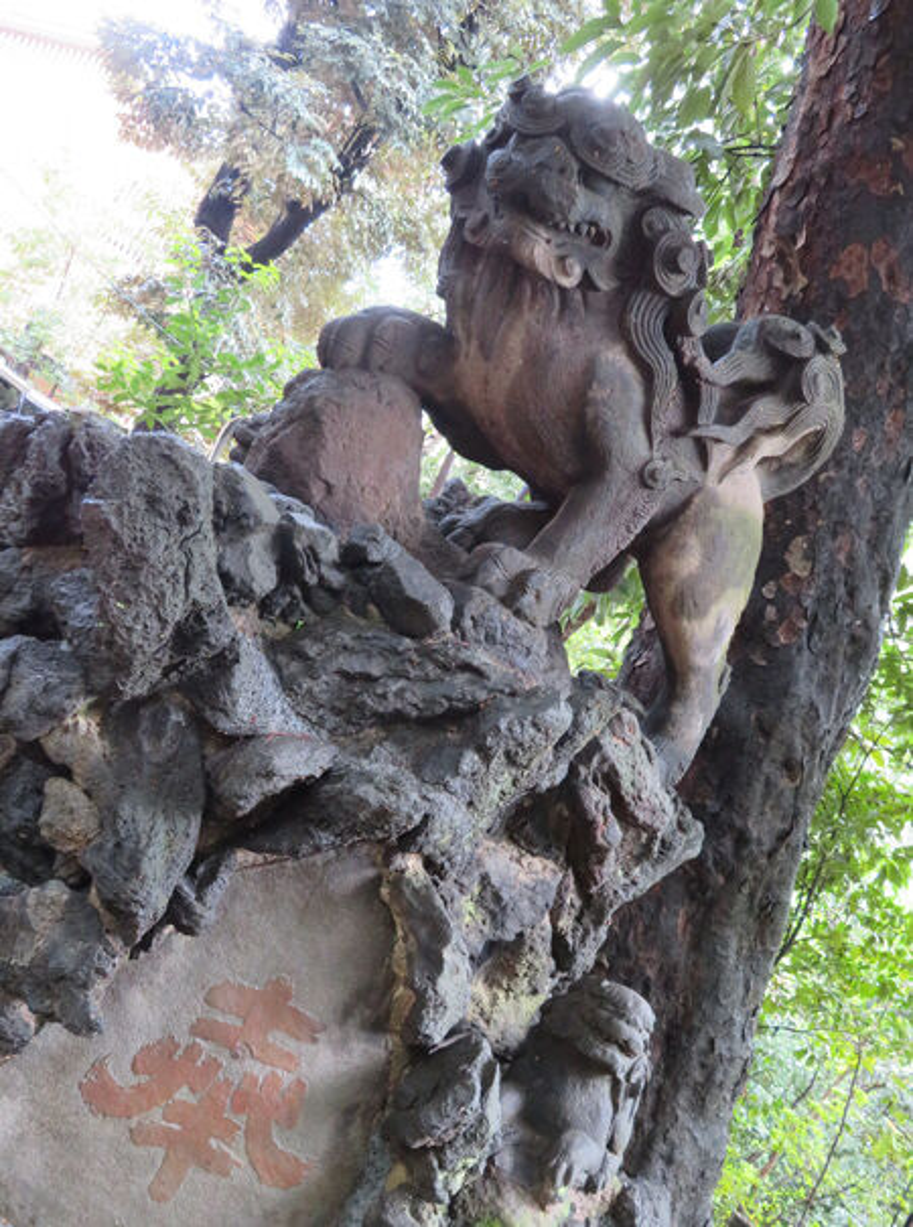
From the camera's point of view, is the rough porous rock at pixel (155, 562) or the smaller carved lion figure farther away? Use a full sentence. From the camera's viewpoint, the farther of the smaller carved lion figure and the rough porous rock at pixel (155, 562) is the smaller carved lion figure.
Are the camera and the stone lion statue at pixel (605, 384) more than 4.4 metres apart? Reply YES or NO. NO
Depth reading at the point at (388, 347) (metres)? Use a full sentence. From where the picture was taken, the point at (388, 347) is about 2.40 metres away.
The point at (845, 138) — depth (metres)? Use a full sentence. In camera coordinates, the point at (845, 138) has a depth of 3.13 metres.
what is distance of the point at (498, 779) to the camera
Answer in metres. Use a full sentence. The point at (498, 779) lies at roughly 2.02 metres from the camera.
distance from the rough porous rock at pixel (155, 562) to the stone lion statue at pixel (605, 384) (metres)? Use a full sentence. The rough porous rock at pixel (155, 562) and the stone lion statue at pixel (605, 384) are 0.86 metres apart.
